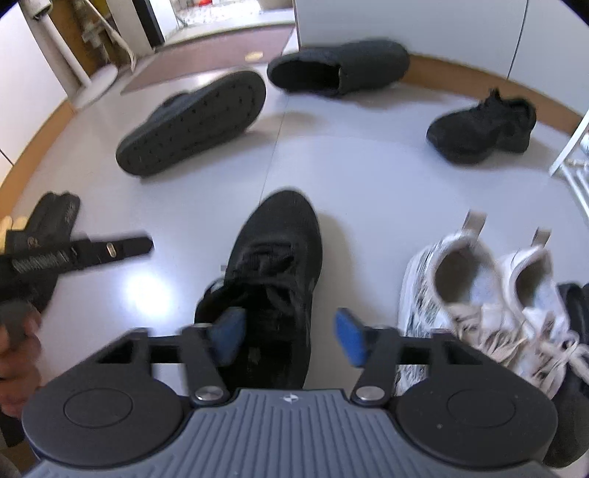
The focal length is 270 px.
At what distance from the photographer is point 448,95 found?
0.483 meters

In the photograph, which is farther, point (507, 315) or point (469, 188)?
point (469, 188)

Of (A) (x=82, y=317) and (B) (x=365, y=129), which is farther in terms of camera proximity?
(B) (x=365, y=129)

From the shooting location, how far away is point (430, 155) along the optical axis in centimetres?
40.0

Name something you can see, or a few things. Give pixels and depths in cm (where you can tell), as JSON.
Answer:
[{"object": "matching black sneaker", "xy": [482, 129], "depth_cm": 33.8}, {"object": "black slip-on", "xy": [195, 121], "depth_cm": 40.0}, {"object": "black lace-up sneaker", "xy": [276, 257]}]

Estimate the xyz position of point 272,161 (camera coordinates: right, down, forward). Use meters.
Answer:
(-0.032, -0.143, 0.427)

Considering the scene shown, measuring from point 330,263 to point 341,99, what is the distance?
362mm

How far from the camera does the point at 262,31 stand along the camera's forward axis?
0.771m

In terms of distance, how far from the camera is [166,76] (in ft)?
2.247

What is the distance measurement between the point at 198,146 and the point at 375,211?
1.047 feet

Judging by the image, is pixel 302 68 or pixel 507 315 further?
pixel 302 68

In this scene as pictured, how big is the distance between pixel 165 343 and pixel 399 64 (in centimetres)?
56.9

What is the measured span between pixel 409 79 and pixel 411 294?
51.3cm

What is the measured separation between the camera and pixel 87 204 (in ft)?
1.485

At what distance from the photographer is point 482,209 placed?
1.129ft

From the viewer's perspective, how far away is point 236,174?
0.423m

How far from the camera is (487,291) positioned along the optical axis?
8.68 inches

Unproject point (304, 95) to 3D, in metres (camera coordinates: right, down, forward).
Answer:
(0.026, -0.324, 0.511)
